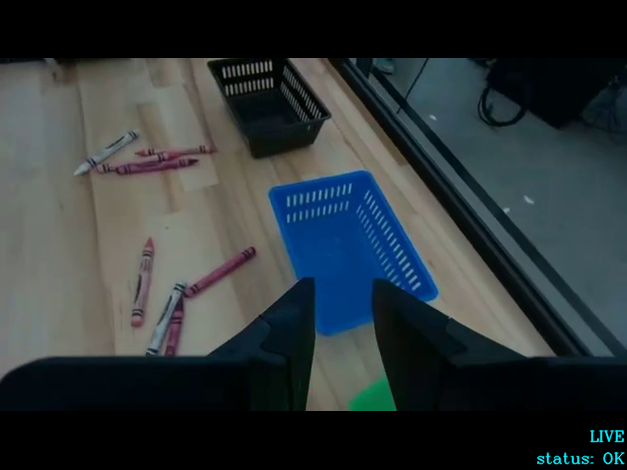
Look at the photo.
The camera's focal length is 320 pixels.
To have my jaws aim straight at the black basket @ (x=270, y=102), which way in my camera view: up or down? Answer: Up.
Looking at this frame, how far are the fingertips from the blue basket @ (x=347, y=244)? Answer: 0.249 meters.
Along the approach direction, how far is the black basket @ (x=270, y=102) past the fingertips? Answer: 0.419 meters.
